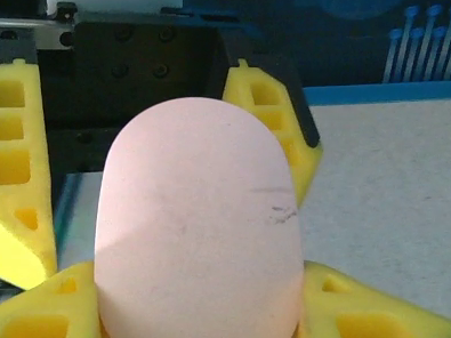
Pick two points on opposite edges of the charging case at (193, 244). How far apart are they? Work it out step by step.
True span ≈ 4.0 cm
Endpoints: (95, 244), (301, 244)
Apparent span = 301 - 95 = 206 px
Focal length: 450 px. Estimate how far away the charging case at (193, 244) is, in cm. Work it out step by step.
Distance = focal length × true span / apparent span = 450 × 4.0 / 206 = 8.7 cm
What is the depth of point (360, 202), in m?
0.57
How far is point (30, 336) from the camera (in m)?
0.07
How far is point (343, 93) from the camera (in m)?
0.79
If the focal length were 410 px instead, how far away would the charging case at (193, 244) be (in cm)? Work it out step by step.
Distance = focal length × true span / apparent span = 410 × 4.0 / 206 = 8.0 cm
